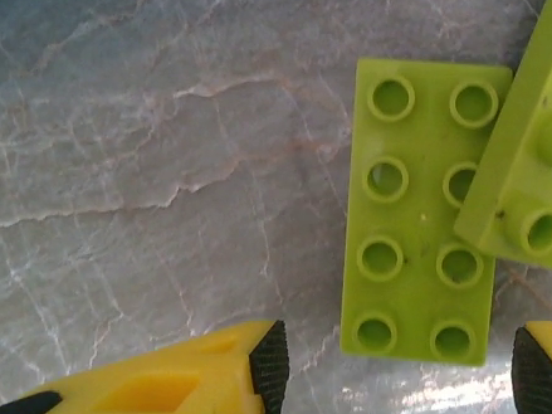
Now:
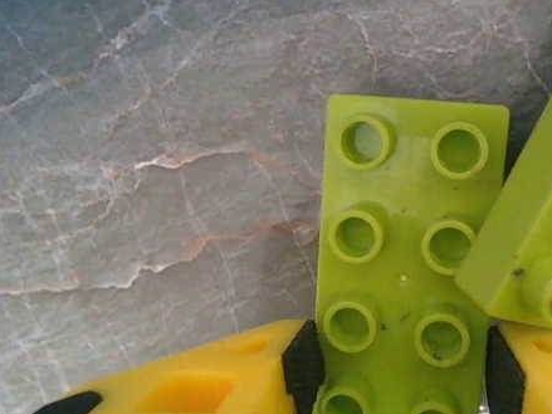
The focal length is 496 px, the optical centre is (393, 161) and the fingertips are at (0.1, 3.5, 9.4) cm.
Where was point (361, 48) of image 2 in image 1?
out of view
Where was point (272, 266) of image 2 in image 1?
[297, 182]
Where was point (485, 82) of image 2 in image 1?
[485, 12]
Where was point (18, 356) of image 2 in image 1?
[68, 272]
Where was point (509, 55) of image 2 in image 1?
out of view
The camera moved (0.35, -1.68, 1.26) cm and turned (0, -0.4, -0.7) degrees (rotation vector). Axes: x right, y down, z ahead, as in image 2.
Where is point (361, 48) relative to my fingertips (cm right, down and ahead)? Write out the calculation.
Same point in image 1: out of view, so can't triangulate
Estimated depth: about 9.5 cm
Right of the camera = (x - centre x) * depth / focal length = (361 - 393) * 9.5 / 496 = -0.6 cm
Down from the camera = (y - centre y) * depth / focal length = (48 - 161) * 9.5 / 496 = -2.2 cm
From the fingertips = (right, down, depth) - fingertips = (-0.6, -2.2, 9.5) - (0.1, 3.5, 9.4) = (-0.7, -5.7, 0.1) cm
Is that point where the fingertips would close? no
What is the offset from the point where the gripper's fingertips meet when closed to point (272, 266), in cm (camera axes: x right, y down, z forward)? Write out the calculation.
Same point in image 1: (297, 182)
Lens distortion: small
Without the rotation = (297, 182) rotated by (0, 0.4, 0.7) degrees = (300, 181)
Disparity in y = 181 - 266 = -85 px
Pixels from centre = 181 - 161 = 20 px
Depth = (focal length * move down - pixels from centre * move ahead) / disparity = (496 * (-1.68) - 20 * 1.26) / (-85) = (-833.28 - 25.2) / (-85) = -858.48 / (-85) = 10.1 cm
Right of the camera = (x - centre x) * depth / focal length = (272 - 393) * 10.1 / 496 = -2.5 cm
Down from the camera = (y - centre y) * depth / focal length = (266 - 161) * 10.1 / 496 = 2.1 cm
From the fingertips = (right, down, depth) - fingertips = (-2.5, 2.1, 10.1) - (0.1, 3.5, 9.4) = (-2.6, -1.4, 0.7) cm
Is that point where the fingertips would close? maybe
